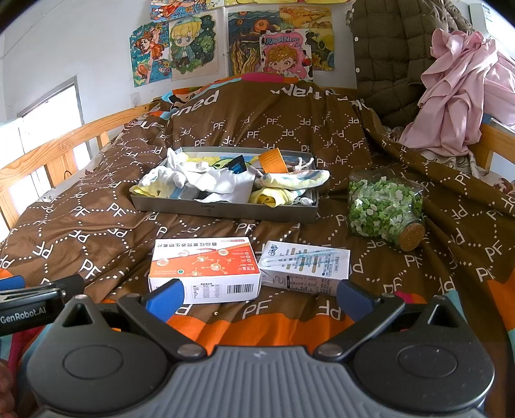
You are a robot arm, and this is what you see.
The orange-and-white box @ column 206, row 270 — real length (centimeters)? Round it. 12
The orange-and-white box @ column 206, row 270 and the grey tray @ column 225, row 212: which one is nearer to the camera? orange-and-white box
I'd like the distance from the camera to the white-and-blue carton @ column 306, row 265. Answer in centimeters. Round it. 29
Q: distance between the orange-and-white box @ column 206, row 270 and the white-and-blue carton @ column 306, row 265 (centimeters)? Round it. 12
